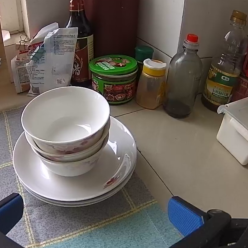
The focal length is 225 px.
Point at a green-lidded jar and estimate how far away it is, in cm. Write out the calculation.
Position in the image: (113, 78)
Opposite edges: (91, 80), (136, 80)
Size in pixels = 136 - 91 = 45 px
Actual size ≈ 9.2 cm
Depth = focal length · actual size / size in pixels = 225 · 9.2 / 45 = 46.0 cm
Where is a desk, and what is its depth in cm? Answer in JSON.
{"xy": [188, 149], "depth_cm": 38.3}
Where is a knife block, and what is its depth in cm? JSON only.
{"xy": [112, 19], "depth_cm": 44.4}
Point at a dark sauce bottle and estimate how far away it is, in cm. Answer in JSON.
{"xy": [81, 37], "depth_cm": 44.0}
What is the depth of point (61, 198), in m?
0.264
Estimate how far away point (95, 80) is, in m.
0.455
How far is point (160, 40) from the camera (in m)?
0.438
